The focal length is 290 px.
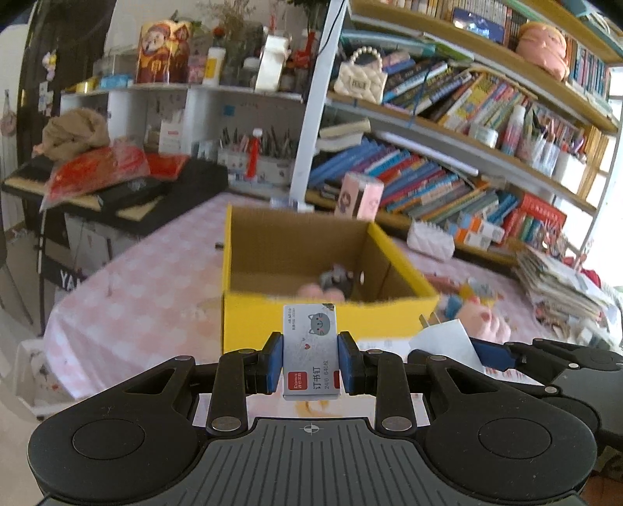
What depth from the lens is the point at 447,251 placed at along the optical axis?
2.224ft

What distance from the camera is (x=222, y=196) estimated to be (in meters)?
0.757

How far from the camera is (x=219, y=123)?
94.3cm

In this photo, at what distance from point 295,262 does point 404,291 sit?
0.193 metres

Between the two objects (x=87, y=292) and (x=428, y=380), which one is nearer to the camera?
(x=428, y=380)

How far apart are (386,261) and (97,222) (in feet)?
2.126

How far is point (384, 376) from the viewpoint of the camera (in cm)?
8.3

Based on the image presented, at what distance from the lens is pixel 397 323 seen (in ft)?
1.027

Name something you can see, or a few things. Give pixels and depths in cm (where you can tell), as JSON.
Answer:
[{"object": "grey plush", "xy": [337, 278], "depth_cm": 44.2}, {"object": "charger", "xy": [448, 339]}, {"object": "yellow cardboard box", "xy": [253, 319], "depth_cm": 26.0}, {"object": "pink checked cloth", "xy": [136, 292], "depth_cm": 37.1}, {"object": "small staple box", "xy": [310, 350], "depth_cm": 13.3}]

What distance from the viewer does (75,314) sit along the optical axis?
29.7 centimetres

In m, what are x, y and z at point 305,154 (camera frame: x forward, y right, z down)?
(0.705, -0.020, -0.292)

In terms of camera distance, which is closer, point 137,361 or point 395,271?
point 137,361

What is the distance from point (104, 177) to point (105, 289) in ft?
1.525

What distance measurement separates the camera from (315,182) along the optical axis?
802mm

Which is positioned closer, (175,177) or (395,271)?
(395,271)

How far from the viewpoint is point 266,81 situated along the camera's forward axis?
58.2 cm

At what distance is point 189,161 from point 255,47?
411 millimetres

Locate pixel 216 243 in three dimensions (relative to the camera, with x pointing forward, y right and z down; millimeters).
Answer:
(528, -183, -47)
